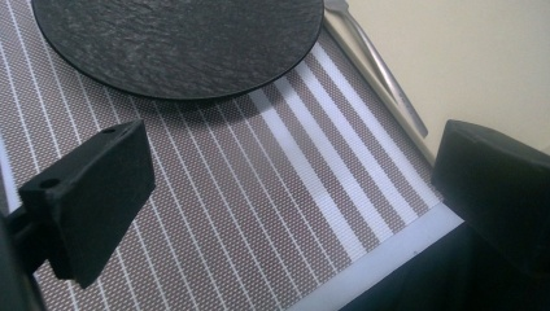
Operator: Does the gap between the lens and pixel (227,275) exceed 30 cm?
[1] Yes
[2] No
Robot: [2] No
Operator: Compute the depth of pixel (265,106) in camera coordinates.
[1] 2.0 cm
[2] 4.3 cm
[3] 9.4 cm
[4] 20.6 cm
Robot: [4] 20.6 cm
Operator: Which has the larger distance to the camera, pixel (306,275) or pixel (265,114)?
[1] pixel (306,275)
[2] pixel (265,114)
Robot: [2] pixel (265,114)
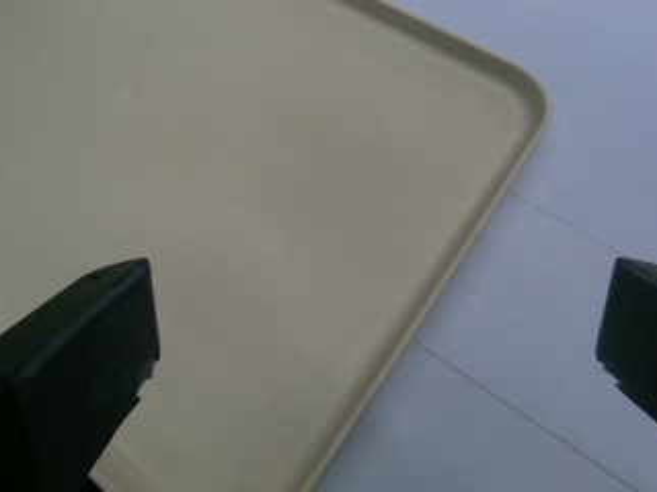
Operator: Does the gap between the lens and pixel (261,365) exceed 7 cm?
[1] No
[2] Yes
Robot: [2] Yes
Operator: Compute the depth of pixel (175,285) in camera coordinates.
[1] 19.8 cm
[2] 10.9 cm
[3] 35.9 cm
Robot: [1] 19.8 cm
